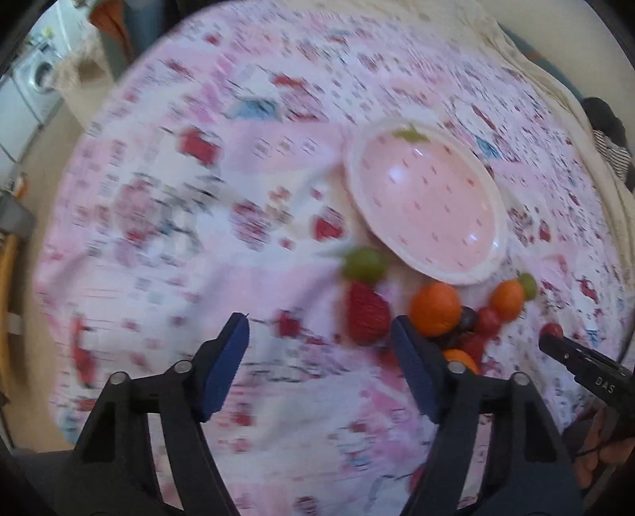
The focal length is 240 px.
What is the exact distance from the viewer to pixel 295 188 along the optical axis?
0.205m

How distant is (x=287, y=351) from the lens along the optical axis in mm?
157

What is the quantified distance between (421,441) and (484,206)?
0.839ft

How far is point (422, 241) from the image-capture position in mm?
218

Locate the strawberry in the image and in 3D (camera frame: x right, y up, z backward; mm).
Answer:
(367,314), at (32, -39, -157)

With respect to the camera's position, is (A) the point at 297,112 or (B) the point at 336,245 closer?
(B) the point at 336,245

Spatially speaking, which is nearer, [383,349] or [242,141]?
[383,349]

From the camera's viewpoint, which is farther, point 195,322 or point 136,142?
point 136,142

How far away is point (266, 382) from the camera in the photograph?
145mm

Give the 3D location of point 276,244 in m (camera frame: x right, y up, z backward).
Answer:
(-0.033, 0.008, -0.188)

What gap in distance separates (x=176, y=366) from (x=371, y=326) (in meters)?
0.120

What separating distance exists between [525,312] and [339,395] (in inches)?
9.03

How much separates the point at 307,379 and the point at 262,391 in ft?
0.106

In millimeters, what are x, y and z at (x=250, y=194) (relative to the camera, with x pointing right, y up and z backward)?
(-59, 52, -201)

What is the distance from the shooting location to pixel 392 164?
0.243 meters

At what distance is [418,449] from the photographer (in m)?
0.125

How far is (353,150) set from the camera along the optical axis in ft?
0.689

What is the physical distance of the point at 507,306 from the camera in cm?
17.7
